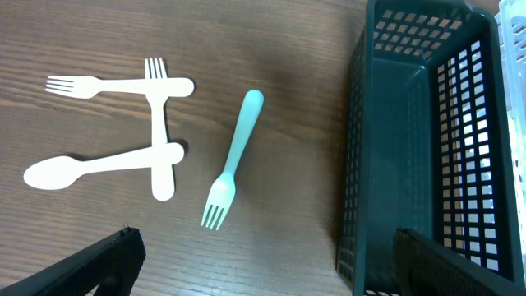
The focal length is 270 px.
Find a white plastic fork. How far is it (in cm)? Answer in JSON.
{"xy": [76, 86], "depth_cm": 30.0}
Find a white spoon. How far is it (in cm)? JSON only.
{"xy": [53, 173], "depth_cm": 27.0}
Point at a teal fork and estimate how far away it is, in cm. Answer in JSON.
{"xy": [222, 193], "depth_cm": 27.9}
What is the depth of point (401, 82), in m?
0.329
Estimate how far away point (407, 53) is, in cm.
32.1
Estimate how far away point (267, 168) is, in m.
0.294
